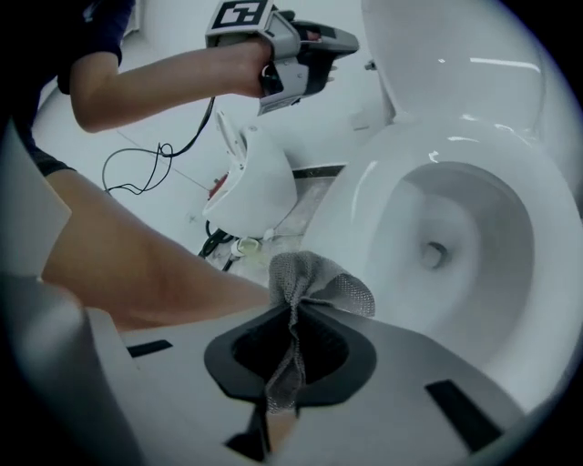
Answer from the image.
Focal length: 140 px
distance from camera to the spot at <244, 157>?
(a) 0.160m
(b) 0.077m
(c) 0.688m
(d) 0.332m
c

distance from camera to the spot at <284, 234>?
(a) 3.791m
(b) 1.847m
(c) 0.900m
c

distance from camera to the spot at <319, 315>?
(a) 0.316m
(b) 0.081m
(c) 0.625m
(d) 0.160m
b

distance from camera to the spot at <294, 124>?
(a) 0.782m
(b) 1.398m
a

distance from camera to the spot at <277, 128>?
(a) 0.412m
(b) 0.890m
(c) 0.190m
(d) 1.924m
b

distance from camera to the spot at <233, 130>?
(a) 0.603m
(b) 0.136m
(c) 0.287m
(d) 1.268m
a

